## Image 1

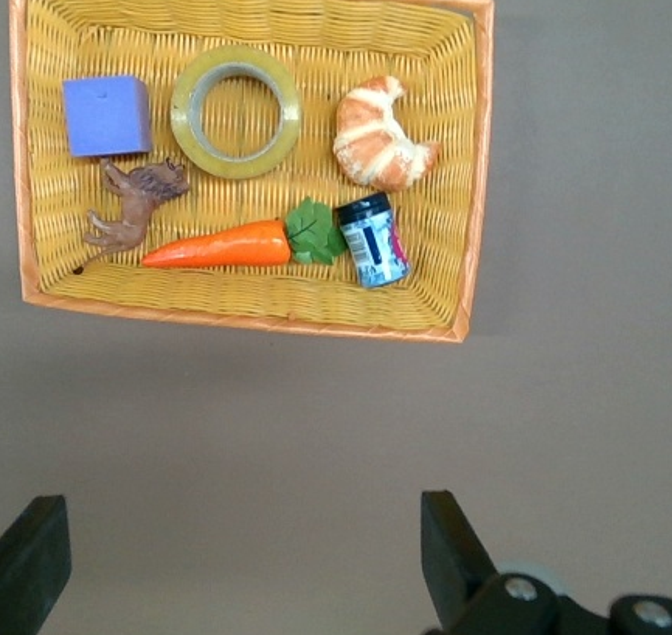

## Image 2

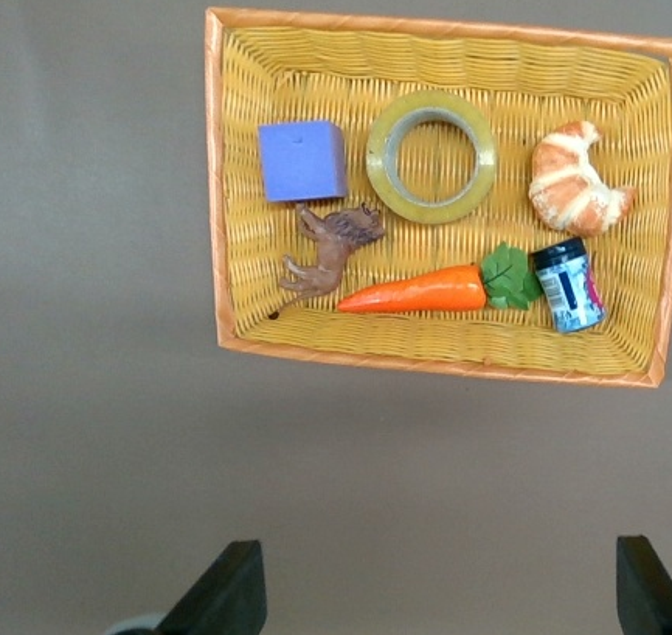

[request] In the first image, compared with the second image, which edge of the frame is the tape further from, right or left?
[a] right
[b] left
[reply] [a] right
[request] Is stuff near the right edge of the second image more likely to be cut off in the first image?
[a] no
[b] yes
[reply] [a] no
